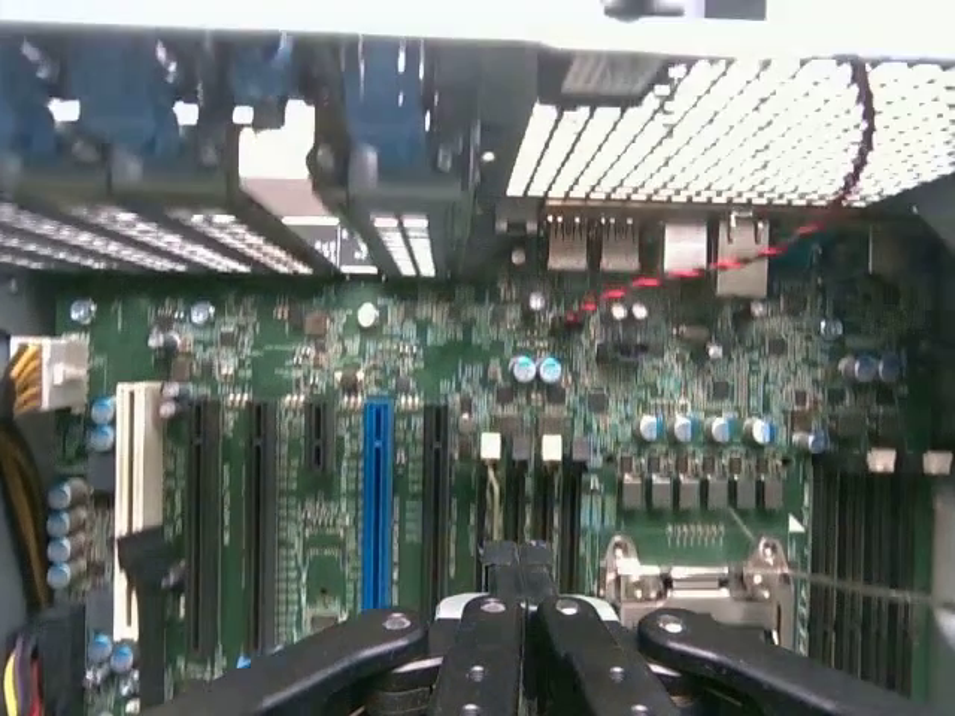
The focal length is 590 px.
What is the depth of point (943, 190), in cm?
15.8
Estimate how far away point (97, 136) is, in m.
0.096
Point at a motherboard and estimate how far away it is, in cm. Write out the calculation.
Pixel: (326, 443)
Edges: (92, 495), (882, 453)
Span in pixels = √((882 - 92)² + (495 - 453)²) = 791 px
True span ≈ 27.7 cm
Depth = focal length × true span / span in pixels = 590 × 27.7 / 791 = 20.7 cm
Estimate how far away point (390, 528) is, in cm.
20.9
